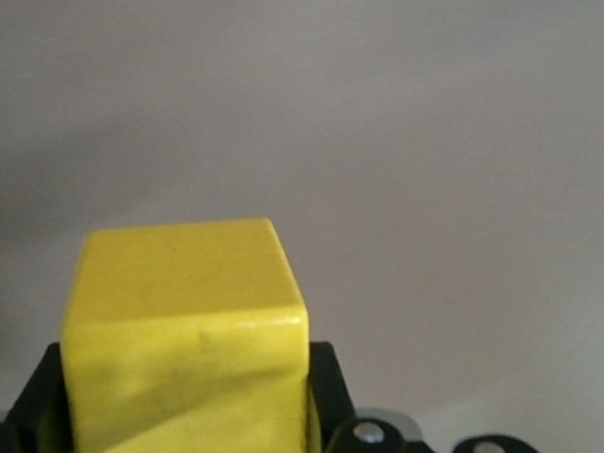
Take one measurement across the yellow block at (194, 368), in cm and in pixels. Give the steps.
Real size ≈ 5.1 cm
Opposite edges: (66, 381), (308, 357)
Size in pixels = √((308 − 66)² + (381 − 357)²) = 243 px
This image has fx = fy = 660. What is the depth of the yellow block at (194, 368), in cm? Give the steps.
Depth = focal length × real size ÷ size in pixels = 660 × 5.1 ÷ 243 = 13.9 cm
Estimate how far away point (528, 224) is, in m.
0.41
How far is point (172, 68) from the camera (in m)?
0.34
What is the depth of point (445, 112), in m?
0.37
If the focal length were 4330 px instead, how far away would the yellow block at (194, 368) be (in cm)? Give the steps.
Depth = focal length × real size ÷ size in pixels = 4330 × 5.1 ÷ 243 = 90.9 cm
